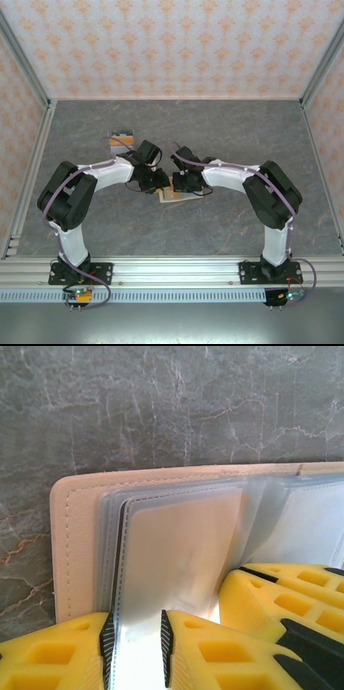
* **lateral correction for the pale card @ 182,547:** right
